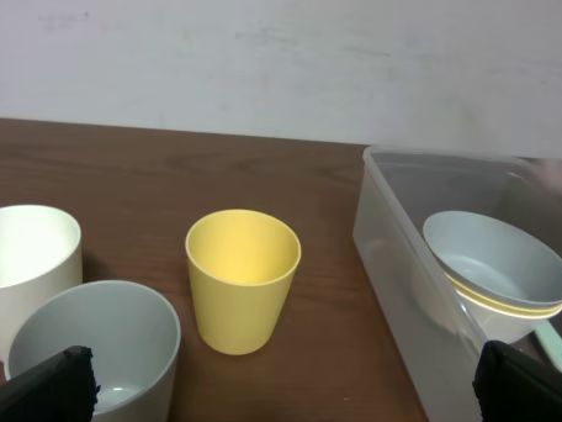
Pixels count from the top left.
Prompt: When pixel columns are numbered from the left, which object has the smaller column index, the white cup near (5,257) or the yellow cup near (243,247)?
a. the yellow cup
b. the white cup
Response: b

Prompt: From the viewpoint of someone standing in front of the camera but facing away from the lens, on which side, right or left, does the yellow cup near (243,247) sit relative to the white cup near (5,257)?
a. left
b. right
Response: b

